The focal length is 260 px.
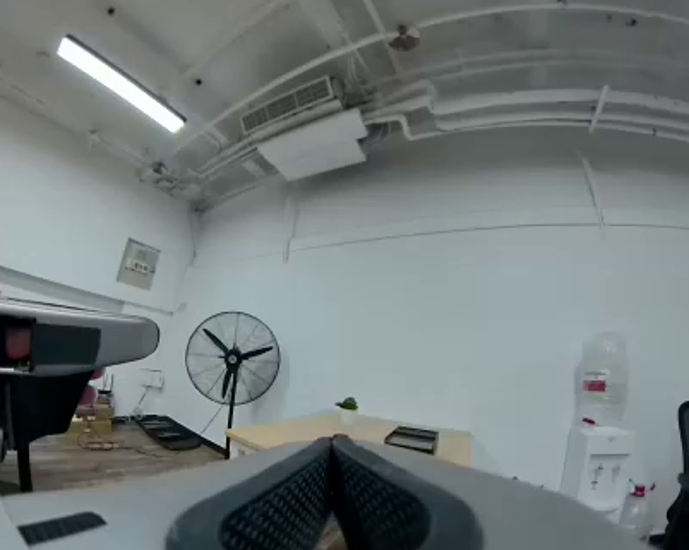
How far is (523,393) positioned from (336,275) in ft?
5.14

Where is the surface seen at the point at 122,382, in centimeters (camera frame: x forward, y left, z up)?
(213.4, 244.4, -112.1)

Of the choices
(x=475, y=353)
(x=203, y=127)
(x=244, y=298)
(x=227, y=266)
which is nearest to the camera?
(x=475, y=353)

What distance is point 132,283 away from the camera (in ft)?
7.91

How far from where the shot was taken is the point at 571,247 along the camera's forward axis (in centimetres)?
141.3

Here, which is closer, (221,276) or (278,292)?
(278,292)

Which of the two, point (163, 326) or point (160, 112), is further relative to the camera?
point (163, 326)

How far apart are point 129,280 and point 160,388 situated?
4.400 ft

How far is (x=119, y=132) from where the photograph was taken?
205.5cm

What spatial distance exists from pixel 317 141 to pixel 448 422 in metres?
2.25

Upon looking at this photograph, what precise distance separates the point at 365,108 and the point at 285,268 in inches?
58.89

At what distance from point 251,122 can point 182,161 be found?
123.9 centimetres

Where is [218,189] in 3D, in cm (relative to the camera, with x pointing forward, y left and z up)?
(302.1, 156.5, 110.6)

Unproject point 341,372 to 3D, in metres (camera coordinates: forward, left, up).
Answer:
(1.797, 0.017, -0.712)

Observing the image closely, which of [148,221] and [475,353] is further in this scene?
[148,221]

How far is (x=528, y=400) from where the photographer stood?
4.059 feet

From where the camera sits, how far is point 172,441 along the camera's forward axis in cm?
188.1

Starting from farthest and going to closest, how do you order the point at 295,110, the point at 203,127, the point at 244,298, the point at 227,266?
the point at 227,266 → the point at 244,298 → the point at 203,127 → the point at 295,110

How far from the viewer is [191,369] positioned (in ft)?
5.51

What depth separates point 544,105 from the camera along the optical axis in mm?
1339

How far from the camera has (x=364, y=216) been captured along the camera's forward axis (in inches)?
86.51

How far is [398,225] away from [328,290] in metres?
0.76

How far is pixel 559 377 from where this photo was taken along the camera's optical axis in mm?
1202
